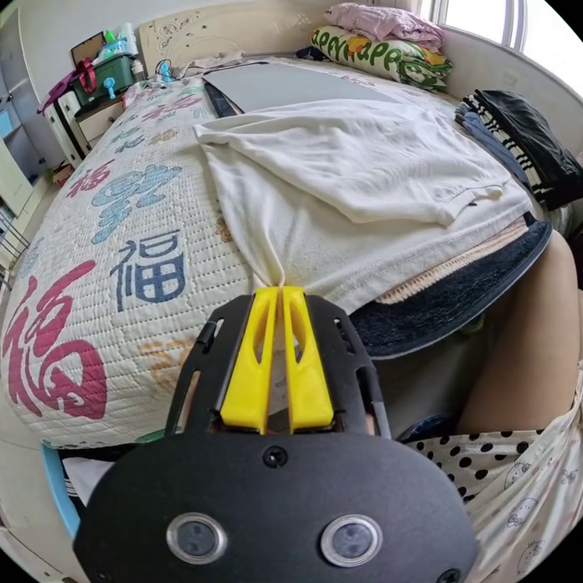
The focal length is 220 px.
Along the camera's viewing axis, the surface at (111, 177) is 39 cm out.
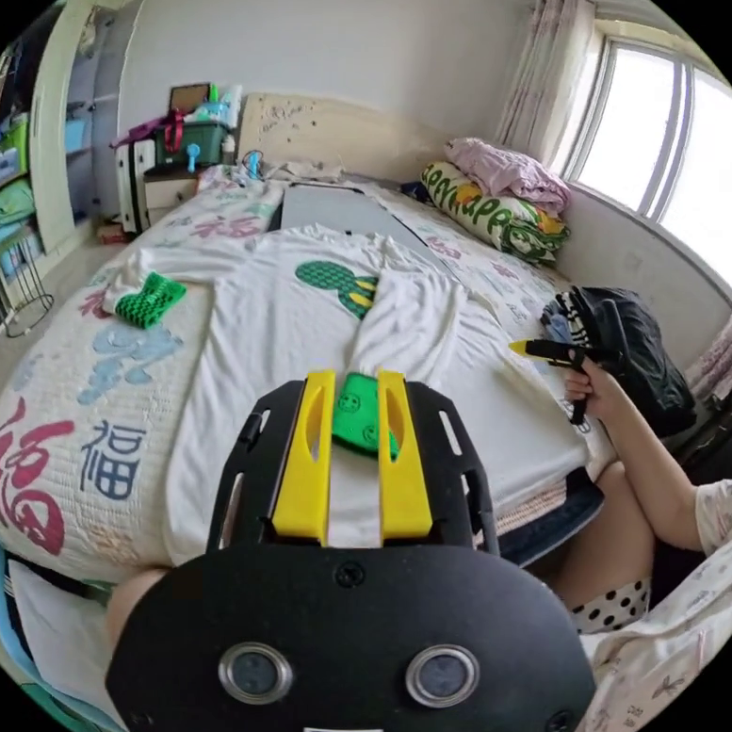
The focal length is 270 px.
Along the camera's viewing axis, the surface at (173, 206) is 171 cm out.
